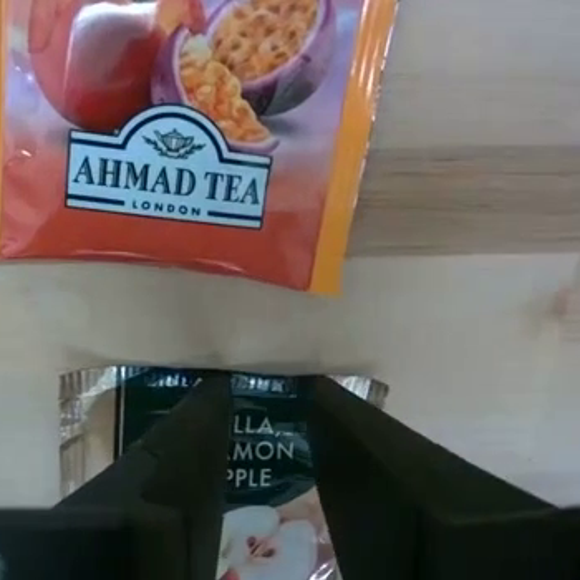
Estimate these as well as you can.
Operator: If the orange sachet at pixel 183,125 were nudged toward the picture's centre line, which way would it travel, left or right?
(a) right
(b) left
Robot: a
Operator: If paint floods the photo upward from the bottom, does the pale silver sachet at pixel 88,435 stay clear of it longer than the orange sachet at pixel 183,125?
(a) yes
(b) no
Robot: b
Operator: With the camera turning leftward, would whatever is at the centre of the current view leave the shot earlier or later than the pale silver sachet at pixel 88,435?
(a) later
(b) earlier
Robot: b
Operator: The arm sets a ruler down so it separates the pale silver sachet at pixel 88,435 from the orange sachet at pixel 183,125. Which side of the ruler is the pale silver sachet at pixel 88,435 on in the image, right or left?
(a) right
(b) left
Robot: b
